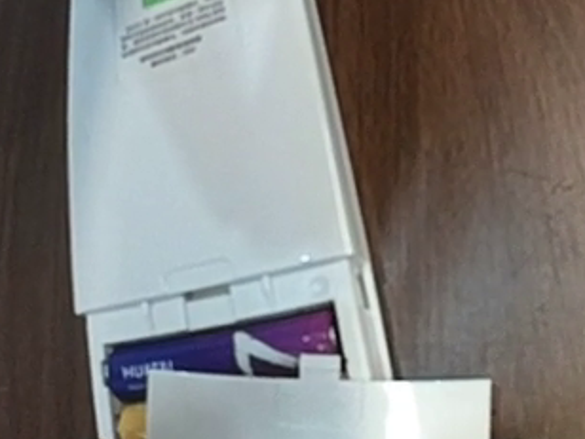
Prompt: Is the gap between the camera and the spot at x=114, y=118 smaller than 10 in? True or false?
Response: true

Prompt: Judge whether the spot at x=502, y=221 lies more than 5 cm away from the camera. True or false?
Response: true

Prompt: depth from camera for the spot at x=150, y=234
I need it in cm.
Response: 11.4 cm

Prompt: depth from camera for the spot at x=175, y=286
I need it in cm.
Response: 11.1 cm

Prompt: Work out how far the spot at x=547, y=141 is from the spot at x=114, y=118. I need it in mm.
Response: 85 mm

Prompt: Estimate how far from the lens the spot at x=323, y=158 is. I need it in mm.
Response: 108 mm

